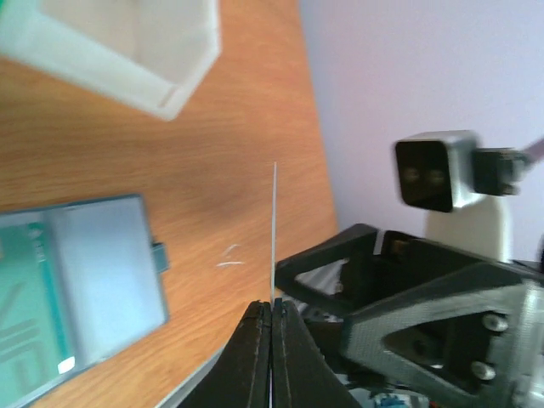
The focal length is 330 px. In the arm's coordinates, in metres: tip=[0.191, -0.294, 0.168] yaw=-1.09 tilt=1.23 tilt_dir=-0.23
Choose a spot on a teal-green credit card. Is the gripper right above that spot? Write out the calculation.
Teal-green credit card: at (36, 354)
Where the gripper would land: (9, 315)
Offset right in the picture ≈ 0.018 m
Offset up in the picture ≈ -0.019 m
Picture right, in the arm's axes = (cos(yaw), sin(yaw)) = (cos(-1.09), sin(-1.09)) = (0.462, -0.887)
Picture up, in the arm's axes = (-sin(yaw), cos(yaw)) = (0.887, 0.462)
Move = offset right * picture right + offset up * picture up = 0.018 * (0.462, -0.887) + (-0.019) * (0.887, 0.462) = (-0.009, -0.025) m
New position = tip + move = (0.191, -0.294) + (-0.009, -0.025) = (0.182, -0.319) m
Length of the move = sqrt((-0.009)^2 + (-0.025)^2) = 0.027 m
Lined up (within 0.02 m)? 0.027 >= 0.02, so no
